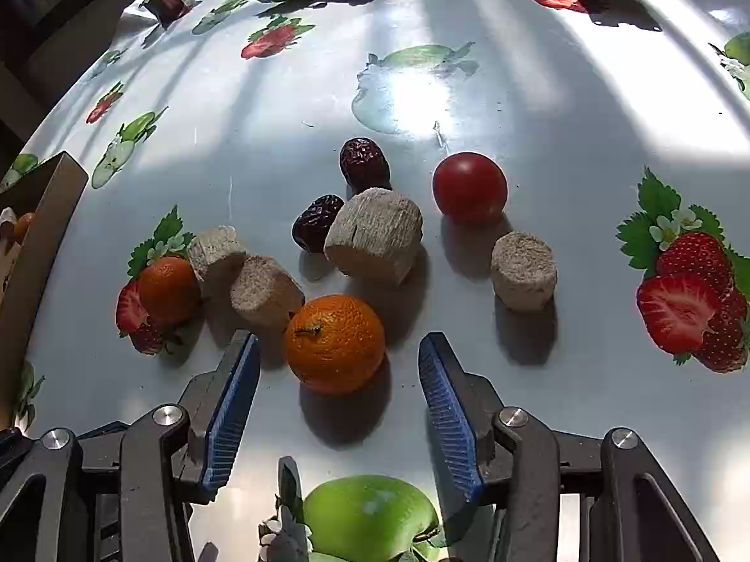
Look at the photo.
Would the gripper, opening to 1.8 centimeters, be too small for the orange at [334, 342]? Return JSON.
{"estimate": true}
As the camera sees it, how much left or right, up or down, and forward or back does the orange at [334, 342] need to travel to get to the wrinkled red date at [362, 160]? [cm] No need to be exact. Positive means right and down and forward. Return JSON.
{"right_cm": 1, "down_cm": -7, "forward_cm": 5}
